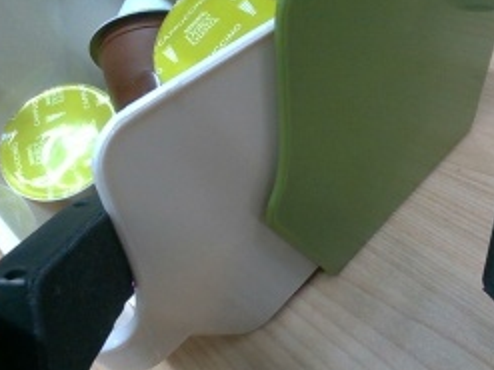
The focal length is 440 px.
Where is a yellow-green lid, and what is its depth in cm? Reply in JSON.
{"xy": [47, 147], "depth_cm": 16.9}
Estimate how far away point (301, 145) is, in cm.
11.2
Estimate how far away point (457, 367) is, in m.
0.15
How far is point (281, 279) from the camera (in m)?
0.16
